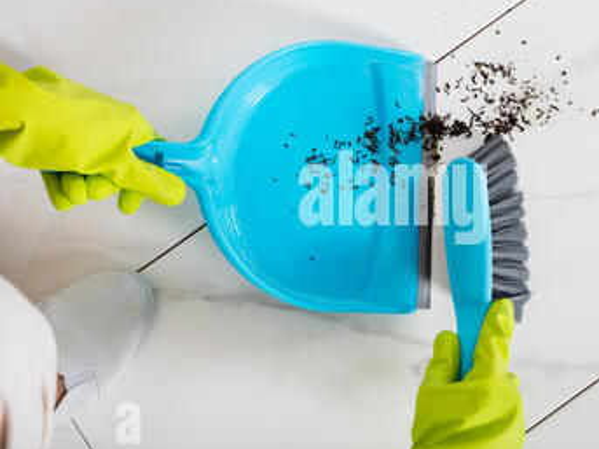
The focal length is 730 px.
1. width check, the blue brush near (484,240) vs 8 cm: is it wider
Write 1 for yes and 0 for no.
0
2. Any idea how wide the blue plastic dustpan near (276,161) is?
23.3 cm
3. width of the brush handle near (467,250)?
3.4 cm
